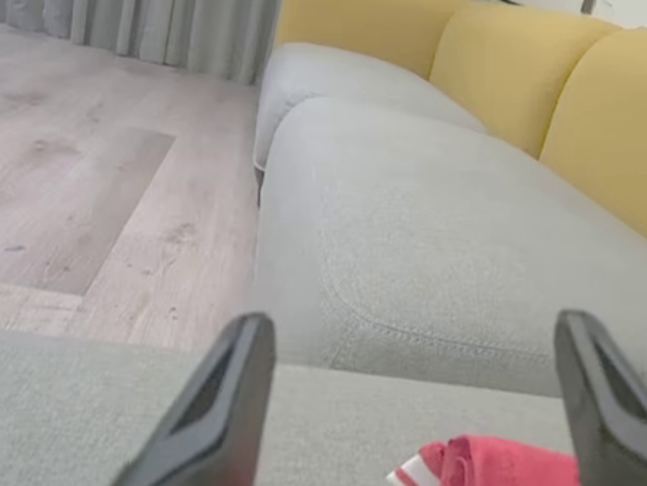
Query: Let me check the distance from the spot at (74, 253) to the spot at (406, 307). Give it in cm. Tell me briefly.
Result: The distance is about 92.2cm.
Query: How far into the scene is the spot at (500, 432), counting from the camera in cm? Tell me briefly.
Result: Maybe 37.5cm.
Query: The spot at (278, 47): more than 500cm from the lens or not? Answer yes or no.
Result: No
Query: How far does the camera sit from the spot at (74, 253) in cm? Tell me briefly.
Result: I'd say 136.0cm.
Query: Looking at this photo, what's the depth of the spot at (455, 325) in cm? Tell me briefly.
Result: I'd say 59.2cm.
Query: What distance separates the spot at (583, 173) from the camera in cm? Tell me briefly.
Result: It's 139.9cm away.
